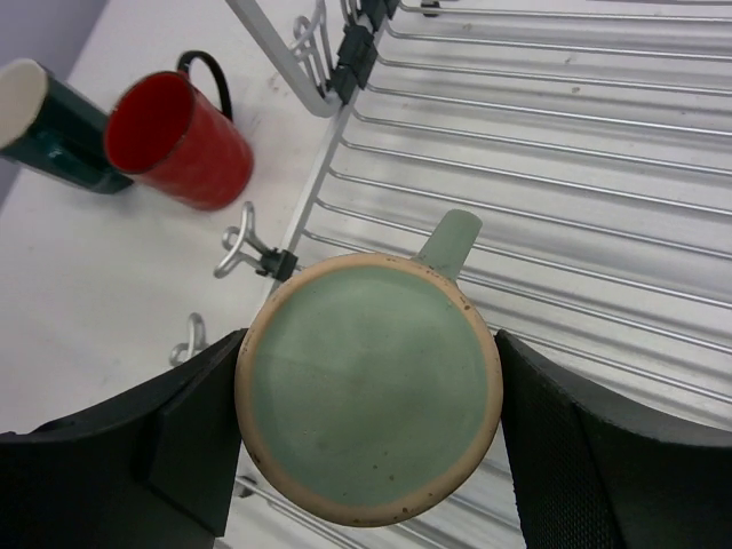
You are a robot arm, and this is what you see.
The picture puts the dark teal cup near (52,127) at a depth of 35.3 cm.
Of the point at (158,410) and the point at (564,318), nearest the camera position is the point at (158,410).
The distance between the lens and the point at (146,331) is 39.4 cm.
The distance between the lens and the point at (167,230) is 41.7 cm.
The range from the camera to the point at (507,289) is 30.0 cm.
A string stretched from the dark teal cup near (52,127) to the point at (443,49) would measure 32.1 cm.
